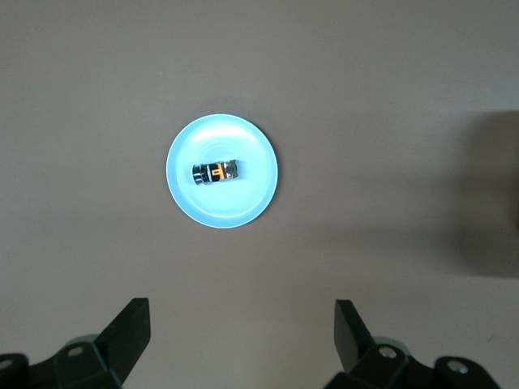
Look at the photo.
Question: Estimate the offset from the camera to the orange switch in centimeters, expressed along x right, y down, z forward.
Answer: (-7.2, -3.9, 49.2)

